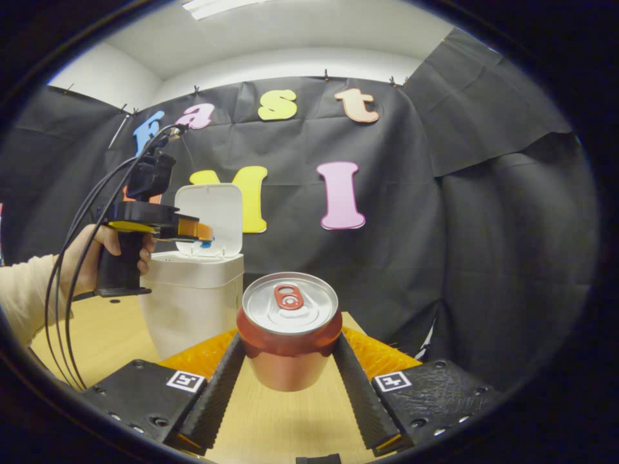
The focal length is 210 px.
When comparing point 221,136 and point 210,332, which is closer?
point 210,332

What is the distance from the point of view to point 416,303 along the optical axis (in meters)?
0.724

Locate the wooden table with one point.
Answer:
[95, 335]

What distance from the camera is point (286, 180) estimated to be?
0.804 m

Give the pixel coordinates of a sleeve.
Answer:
[21,299]

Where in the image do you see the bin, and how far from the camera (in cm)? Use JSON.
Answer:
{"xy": [192, 299], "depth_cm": 28.6}

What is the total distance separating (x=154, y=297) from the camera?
279mm

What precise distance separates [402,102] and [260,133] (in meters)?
0.742

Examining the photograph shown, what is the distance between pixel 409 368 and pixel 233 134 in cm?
105.5

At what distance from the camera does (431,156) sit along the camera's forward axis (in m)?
0.732

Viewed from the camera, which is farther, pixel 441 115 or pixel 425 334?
pixel 425 334

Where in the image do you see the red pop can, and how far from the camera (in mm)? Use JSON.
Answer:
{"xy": [289, 335], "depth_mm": 95}

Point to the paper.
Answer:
(206,243)

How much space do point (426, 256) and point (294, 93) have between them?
1079 mm

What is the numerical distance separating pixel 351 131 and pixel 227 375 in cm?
96.3

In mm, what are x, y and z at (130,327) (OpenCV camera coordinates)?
(-584, 357, 411)

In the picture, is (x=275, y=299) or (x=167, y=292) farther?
(x=167, y=292)

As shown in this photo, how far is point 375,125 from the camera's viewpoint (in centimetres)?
78.3

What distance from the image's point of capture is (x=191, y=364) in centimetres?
7.1

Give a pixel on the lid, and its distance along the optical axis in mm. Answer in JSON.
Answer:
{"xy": [213, 209], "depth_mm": 472}

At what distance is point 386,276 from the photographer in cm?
75.9

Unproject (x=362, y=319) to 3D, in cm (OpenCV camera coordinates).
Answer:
(22.3, 39.7, 75.1)

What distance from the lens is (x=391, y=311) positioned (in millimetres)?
740
